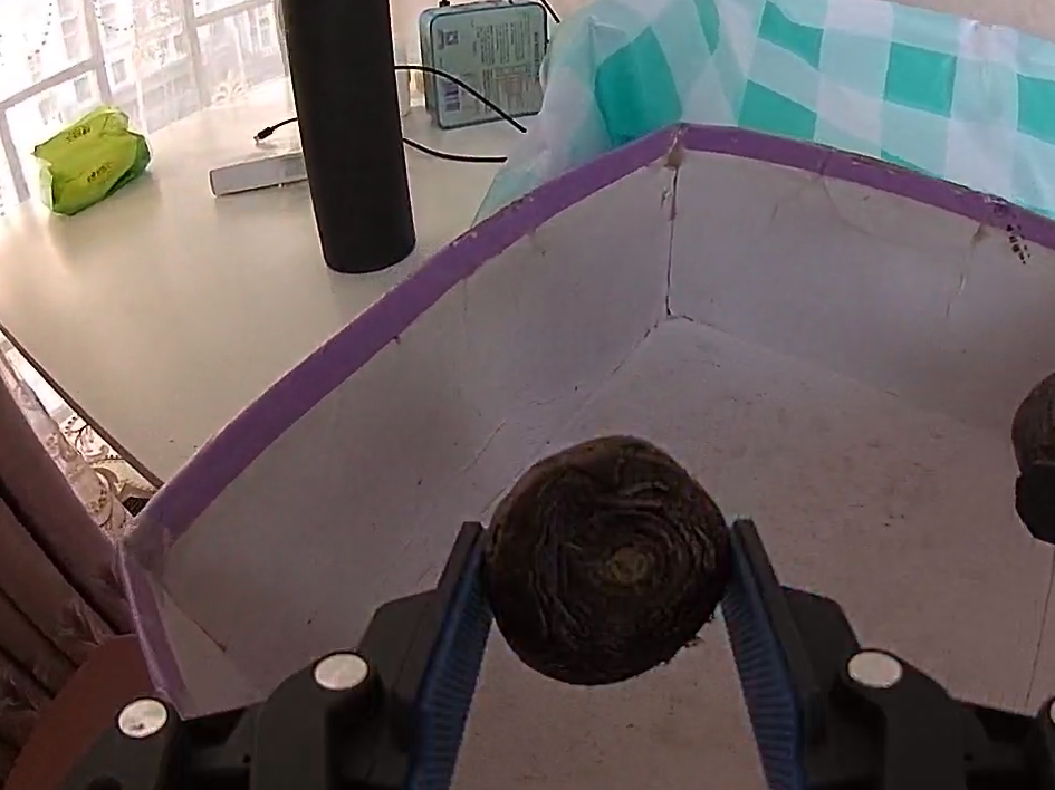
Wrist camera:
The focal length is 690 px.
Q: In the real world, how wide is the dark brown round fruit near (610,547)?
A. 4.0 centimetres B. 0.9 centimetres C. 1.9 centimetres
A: A.
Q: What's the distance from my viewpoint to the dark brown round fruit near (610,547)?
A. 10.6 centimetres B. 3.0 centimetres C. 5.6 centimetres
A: A.
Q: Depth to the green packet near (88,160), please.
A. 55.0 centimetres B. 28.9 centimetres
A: A.
